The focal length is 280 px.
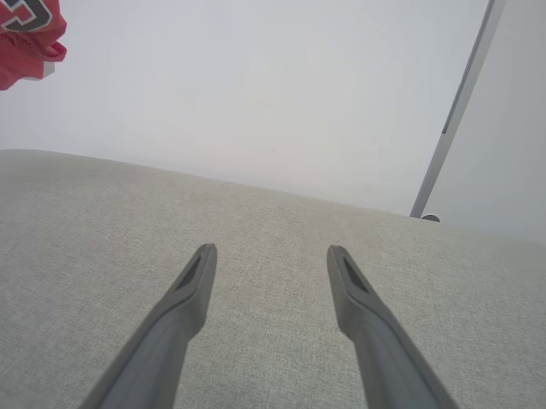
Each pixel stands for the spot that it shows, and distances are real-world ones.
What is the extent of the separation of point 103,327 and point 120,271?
59mm

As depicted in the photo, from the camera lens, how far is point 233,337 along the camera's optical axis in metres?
0.199

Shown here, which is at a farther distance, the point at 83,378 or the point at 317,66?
the point at 317,66

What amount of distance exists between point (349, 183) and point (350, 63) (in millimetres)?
239

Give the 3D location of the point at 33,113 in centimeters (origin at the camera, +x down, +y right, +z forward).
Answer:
(-24.8, -65.2, 74.9)

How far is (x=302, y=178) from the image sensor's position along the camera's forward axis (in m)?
0.660

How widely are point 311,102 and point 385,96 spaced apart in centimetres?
14.0

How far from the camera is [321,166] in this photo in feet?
2.085

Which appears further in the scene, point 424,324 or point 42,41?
point 42,41

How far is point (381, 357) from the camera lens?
64 mm

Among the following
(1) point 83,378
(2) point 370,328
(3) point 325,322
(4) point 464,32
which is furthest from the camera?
(4) point 464,32

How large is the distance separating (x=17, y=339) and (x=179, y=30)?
23.63 inches

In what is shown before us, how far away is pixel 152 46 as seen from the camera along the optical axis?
23.96 inches

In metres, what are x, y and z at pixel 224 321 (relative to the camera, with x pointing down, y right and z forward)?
(0.090, -0.038, 0.210)

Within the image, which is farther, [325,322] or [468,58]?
[468,58]

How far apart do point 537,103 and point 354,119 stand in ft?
1.115

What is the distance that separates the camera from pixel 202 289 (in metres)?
0.086

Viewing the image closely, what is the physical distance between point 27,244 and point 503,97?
776 mm

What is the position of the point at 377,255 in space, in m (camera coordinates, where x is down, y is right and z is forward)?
(0.056, 0.113, 0.301)

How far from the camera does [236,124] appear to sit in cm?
64.1

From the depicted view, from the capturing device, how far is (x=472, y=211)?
2.134 feet

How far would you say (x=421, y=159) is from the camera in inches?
22.75

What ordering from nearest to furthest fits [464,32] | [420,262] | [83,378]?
[83,378] < [420,262] < [464,32]
